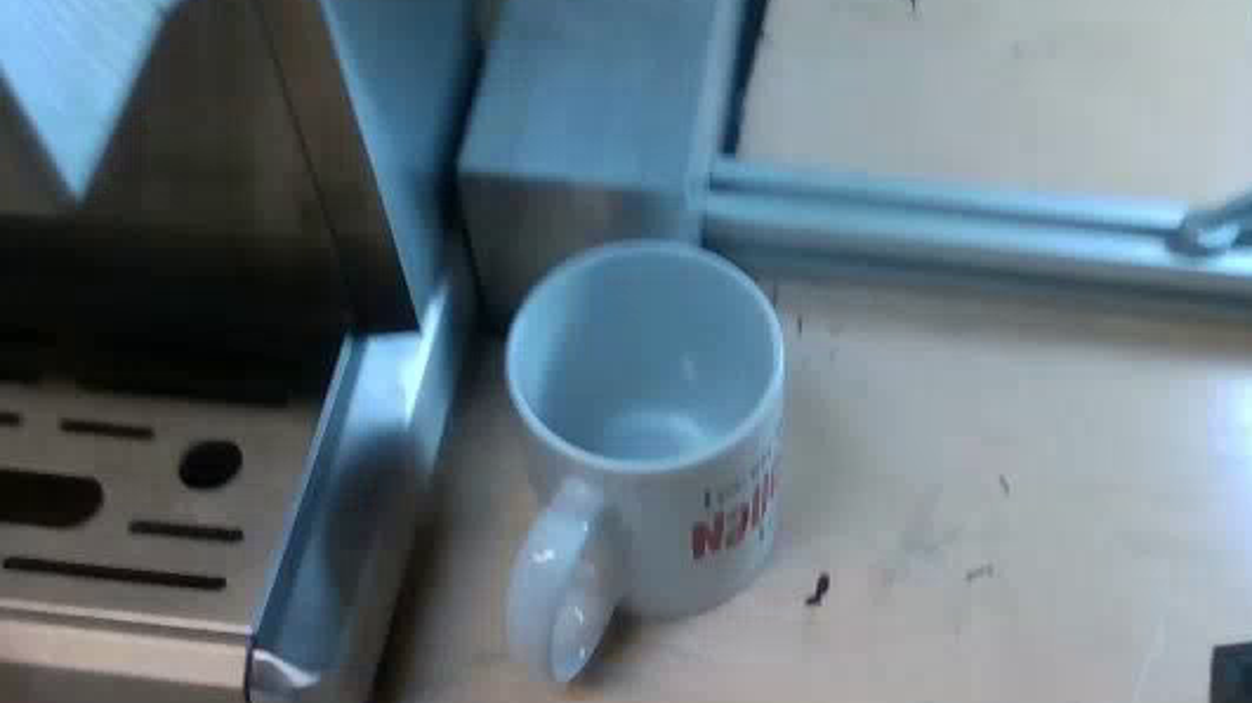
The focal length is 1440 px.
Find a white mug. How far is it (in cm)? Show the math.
Location: (647, 355)
Edge pixels: (643, 241), (647, 614)
Apparent size = sqrt((647 - 643)**2 + (614 - 241)**2) = 373 px
Real size ~ 12.1 cm
Depth = focal length * real size / apparent size = 1440 * 12.1 / 373 = 46.7 cm
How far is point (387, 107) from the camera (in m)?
0.423
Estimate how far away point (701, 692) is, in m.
0.466
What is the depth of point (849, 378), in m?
0.532
